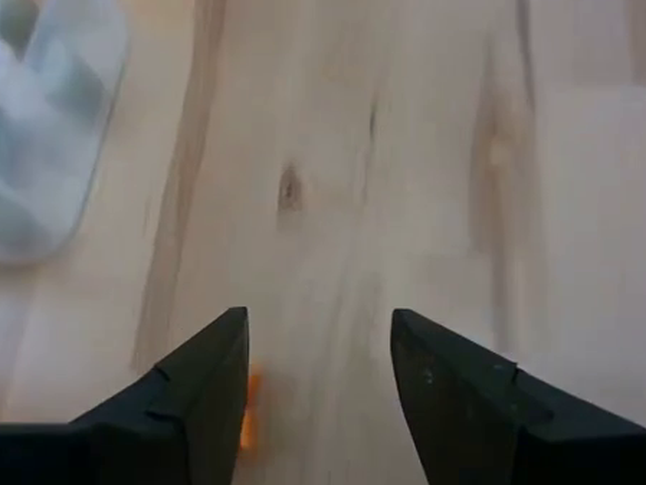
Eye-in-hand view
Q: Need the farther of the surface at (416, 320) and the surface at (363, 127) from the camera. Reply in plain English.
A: The surface at (363, 127) is the farther one.
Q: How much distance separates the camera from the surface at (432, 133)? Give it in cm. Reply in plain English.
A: 17.0 cm from the camera.
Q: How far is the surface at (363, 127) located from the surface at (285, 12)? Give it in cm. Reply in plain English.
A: Around 6.6 cm, point to point.
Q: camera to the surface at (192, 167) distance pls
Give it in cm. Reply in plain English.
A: Close to 17.4 cm.
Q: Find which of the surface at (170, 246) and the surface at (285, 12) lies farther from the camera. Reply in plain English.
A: My answer is the surface at (285, 12).
